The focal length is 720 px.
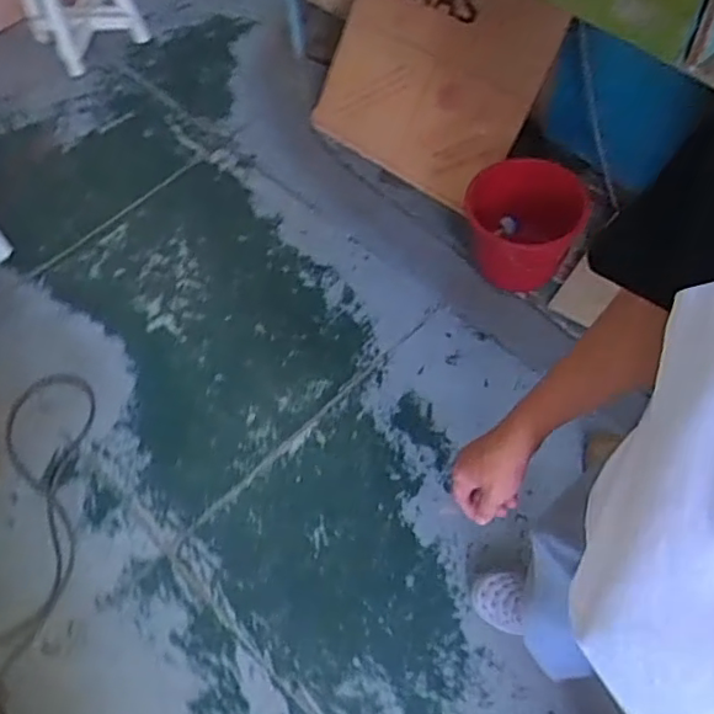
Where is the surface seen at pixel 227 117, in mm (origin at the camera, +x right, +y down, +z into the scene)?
(-412, -759, 2273)

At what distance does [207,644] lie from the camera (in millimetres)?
1466

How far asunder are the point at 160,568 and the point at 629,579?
1.324 metres

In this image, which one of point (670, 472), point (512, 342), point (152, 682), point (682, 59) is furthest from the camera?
point (512, 342)

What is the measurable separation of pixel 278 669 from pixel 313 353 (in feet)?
2.406

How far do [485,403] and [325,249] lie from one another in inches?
24.68

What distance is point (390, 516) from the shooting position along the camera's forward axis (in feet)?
5.211

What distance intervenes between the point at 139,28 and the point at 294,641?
2.068m

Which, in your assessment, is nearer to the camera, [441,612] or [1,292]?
[441,612]

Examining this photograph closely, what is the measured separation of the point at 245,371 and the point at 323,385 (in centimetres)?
20.7

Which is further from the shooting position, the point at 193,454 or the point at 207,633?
the point at 193,454

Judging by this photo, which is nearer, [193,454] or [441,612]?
[441,612]

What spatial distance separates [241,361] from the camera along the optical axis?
1.832 m

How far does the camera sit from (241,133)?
7.346 ft

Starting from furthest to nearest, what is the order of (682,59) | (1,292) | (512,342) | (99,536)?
1. (1,292)
2. (512,342)
3. (99,536)
4. (682,59)

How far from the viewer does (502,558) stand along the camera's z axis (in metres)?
1.507

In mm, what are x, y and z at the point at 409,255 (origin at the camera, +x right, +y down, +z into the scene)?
(140, -272, 1917)

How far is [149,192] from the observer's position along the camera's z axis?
2158 millimetres

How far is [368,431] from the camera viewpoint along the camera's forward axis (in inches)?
66.43

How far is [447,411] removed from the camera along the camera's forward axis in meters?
1.692

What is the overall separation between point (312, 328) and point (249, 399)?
9.82 inches

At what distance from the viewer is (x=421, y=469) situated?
1.632 m

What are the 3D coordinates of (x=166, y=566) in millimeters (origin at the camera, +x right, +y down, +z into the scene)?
(-410, 452, 1544)
